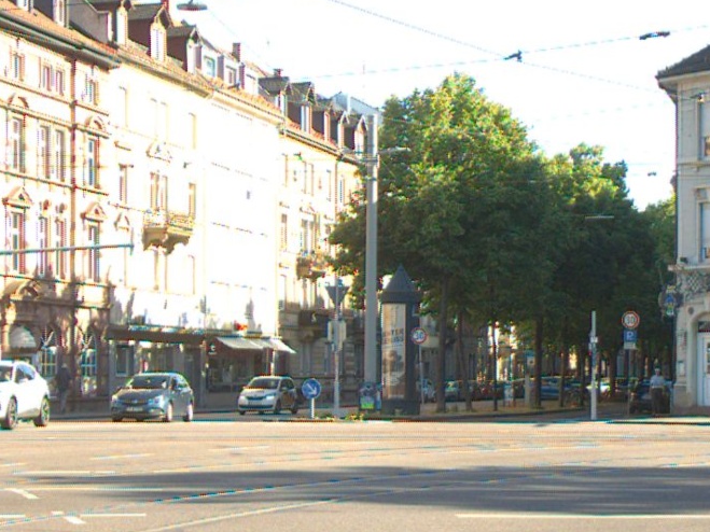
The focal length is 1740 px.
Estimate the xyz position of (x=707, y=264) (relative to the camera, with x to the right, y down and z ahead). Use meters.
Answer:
(11.89, -0.03, 58.51)

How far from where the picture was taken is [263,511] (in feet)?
55.0

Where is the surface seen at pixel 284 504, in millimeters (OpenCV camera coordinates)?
(-701, 2289, 17431)

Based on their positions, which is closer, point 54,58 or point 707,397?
point 707,397

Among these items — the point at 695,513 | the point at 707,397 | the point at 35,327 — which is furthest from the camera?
the point at 35,327

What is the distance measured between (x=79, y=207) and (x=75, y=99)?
14.2ft

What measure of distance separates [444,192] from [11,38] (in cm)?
1786

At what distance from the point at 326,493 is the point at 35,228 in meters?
53.3

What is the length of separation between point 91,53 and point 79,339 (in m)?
11.5

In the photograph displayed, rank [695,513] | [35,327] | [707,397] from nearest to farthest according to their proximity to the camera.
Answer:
[695,513] < [707,397] < [35,327]

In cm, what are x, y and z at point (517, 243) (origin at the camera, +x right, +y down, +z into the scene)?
(645, -81, 6901)

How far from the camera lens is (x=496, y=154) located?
6932 centimetres

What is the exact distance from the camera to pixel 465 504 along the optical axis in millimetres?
17683

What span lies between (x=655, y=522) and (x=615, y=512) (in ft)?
3.99

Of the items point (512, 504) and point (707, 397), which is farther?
point (707, 397)

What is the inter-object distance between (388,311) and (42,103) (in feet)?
56.3

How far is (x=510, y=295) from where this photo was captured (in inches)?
3138

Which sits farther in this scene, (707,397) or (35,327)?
(35,327)

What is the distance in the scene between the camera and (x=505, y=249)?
226 ft

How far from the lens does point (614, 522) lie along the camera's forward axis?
16074mm

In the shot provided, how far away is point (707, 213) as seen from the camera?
194ft

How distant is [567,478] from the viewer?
844 inches

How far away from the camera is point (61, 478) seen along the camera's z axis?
70.4ft
